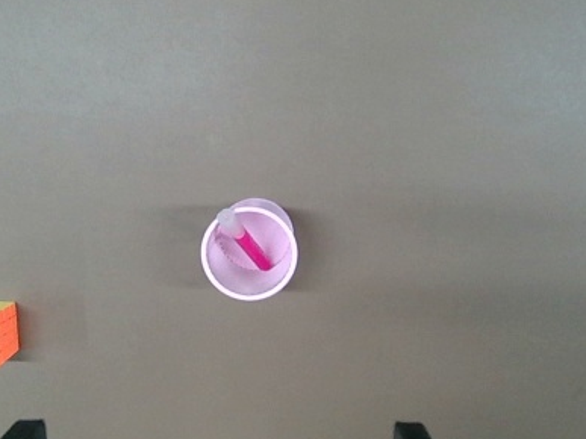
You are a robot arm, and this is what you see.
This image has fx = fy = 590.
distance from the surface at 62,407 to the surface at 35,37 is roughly 42 cm
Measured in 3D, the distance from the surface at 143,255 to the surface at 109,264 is 4 cm.
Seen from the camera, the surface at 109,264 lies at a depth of 65 cm.
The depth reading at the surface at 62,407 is 67 cm.
